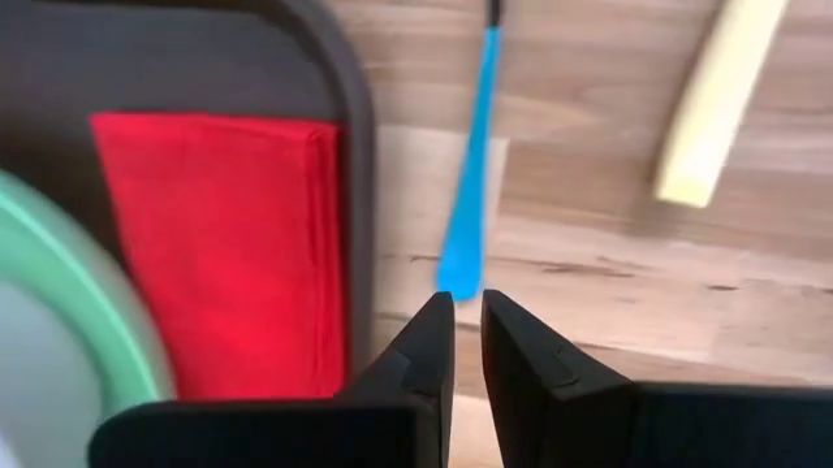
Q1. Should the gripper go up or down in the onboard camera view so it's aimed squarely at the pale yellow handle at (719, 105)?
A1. It has to go up to point at the pale yellow handle at (719, 105).

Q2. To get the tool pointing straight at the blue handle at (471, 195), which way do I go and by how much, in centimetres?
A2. Approximately 1.0 cm right and 0.9 cm up.

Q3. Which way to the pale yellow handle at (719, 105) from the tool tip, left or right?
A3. For the pale yellow handle at (719, 105), it's right.

